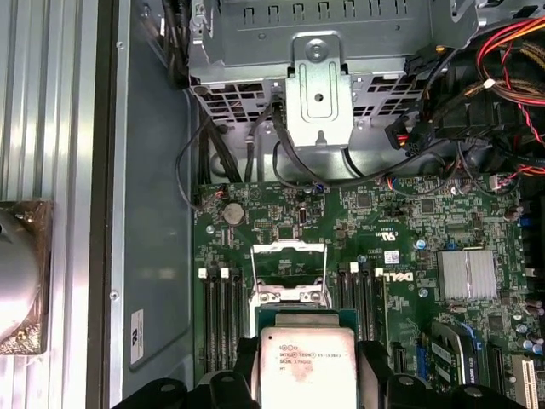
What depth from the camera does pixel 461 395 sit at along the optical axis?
9.2cm

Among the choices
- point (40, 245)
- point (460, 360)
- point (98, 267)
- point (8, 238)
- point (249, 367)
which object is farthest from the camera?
point (40, 245)

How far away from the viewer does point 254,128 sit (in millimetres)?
334

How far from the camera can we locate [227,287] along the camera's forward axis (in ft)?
1.026

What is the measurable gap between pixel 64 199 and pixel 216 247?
7.21 inches

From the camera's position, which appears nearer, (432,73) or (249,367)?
(249,367)

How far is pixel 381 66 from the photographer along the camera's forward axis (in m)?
0.246

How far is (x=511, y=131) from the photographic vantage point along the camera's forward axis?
10.03 inches

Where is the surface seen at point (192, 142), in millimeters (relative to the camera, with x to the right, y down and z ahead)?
(-78, -65, 328)

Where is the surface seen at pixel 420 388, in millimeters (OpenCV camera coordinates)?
(43, 52, 97)

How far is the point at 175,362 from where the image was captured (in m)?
0.270

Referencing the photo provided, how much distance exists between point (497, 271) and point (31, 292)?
0.449 metres

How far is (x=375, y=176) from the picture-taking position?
309 millimetres

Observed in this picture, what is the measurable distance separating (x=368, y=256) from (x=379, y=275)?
0.021 m

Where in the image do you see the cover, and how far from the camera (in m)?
(289, 249), 0.316 m

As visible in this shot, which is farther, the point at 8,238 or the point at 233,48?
the point at 8,238

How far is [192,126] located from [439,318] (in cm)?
29.1

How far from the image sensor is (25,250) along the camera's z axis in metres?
0.334
